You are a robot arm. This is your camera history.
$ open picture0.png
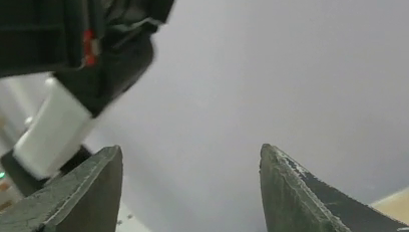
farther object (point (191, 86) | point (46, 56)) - Point (191, 86).
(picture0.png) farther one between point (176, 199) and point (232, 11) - Point (176, 199).
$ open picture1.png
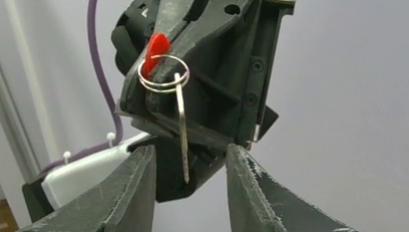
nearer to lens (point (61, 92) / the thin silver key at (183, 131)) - The thin silver key at (183, 131).
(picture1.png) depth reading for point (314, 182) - 794 mm.
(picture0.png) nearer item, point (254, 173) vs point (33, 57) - Point (33, 57).
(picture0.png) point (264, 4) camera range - 739 mm.
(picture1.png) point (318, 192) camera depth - 799 mm.
